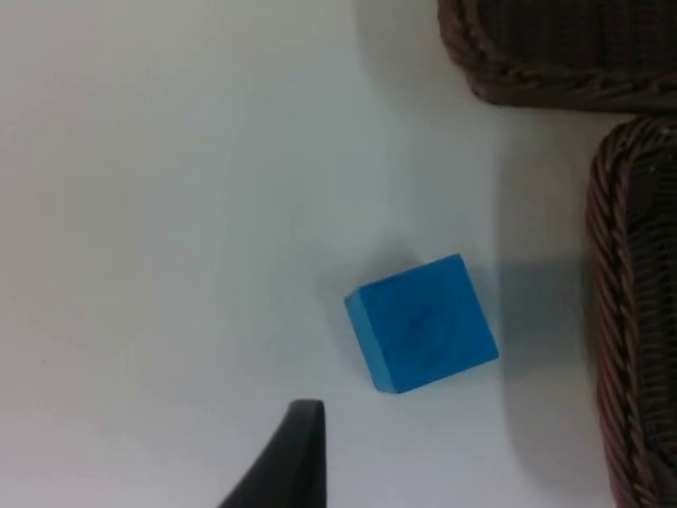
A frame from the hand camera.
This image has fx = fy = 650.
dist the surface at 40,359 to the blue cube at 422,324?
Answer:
175 millimetres
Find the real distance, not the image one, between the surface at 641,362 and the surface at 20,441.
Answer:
297 millimetres
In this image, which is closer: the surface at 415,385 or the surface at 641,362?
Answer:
The surface at 415,385
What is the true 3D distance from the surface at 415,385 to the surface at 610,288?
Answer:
94 millimetres
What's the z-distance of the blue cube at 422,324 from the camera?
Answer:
279 millimetres
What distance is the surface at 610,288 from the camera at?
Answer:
280 millimetres
